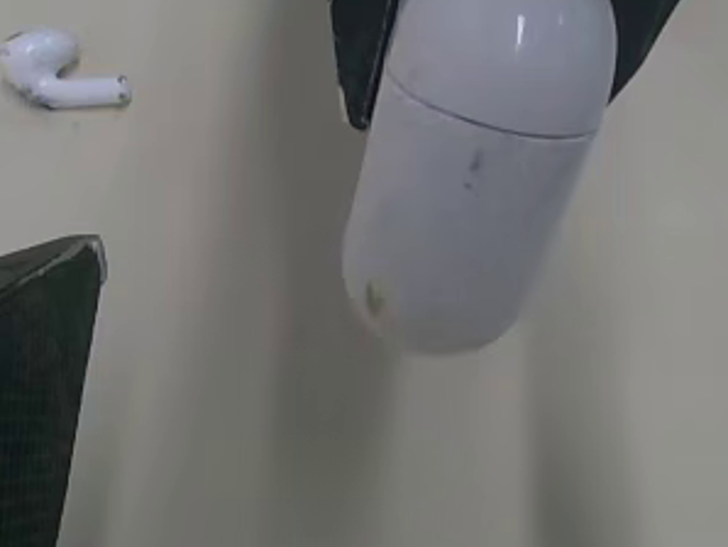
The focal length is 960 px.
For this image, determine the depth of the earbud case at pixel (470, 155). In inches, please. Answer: 3.2 in
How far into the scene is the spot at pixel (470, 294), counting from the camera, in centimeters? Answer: 8.3 cm
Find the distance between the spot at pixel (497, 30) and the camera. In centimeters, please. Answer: 8.3 cm
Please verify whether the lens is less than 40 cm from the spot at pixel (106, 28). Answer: Yes
